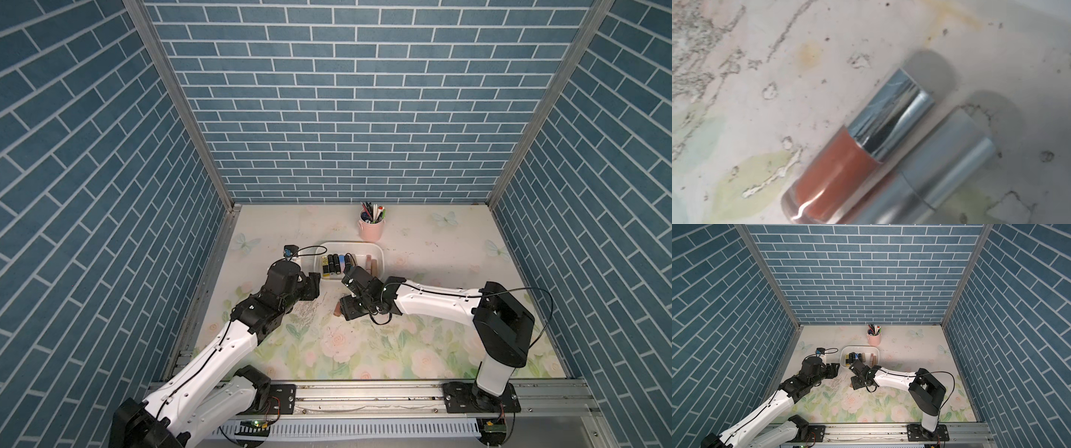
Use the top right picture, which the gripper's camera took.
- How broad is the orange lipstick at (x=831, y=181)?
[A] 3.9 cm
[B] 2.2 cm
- B
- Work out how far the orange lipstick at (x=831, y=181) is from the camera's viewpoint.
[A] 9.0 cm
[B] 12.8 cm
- B
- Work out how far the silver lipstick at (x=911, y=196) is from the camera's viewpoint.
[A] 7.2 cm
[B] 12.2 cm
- B
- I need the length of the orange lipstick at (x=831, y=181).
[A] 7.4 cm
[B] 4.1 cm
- A
